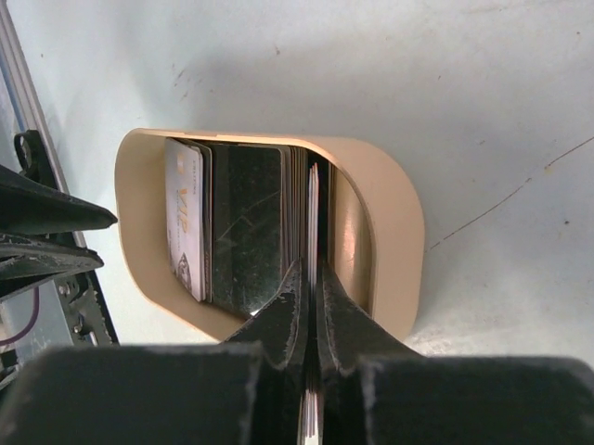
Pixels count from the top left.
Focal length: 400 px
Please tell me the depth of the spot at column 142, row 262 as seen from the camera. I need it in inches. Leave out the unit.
10.1

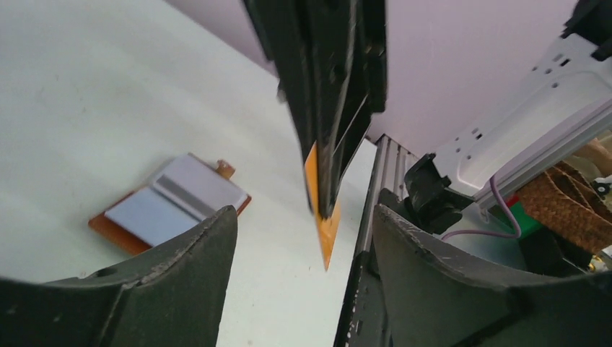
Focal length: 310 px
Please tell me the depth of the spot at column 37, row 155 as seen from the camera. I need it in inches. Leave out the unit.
12.3

